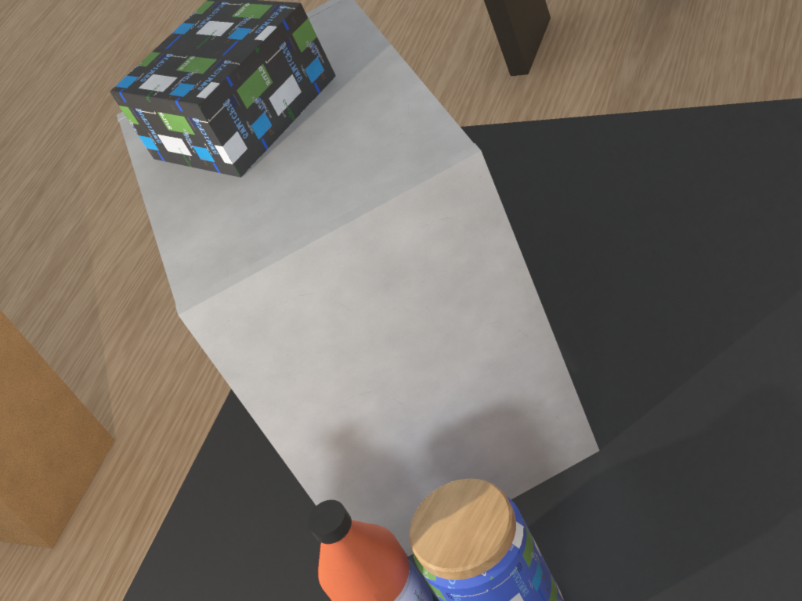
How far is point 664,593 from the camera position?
903 mm

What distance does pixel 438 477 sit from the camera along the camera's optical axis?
0.969m

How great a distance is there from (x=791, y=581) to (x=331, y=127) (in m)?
0.513

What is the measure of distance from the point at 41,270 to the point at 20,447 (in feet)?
2.844

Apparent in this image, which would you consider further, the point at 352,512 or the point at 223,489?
the point at 223,489

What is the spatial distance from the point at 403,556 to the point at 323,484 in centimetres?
11.0

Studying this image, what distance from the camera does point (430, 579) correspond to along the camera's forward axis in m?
0.833

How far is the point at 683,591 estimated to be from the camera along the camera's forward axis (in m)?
0.898

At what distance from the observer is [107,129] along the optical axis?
10.412 feet

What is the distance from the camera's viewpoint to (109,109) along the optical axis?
3.256 metres

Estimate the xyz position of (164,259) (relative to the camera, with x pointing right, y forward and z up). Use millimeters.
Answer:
(-179, 832, 31)

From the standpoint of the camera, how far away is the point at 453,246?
82.5 cm

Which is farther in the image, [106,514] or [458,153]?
[106,514]

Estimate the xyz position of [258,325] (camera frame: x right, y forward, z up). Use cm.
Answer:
(-10.5, 80.6, -1.9)

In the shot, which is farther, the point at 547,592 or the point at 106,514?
the point at 106,514

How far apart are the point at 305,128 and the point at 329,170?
0.229ft

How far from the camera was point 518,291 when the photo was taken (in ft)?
2.866
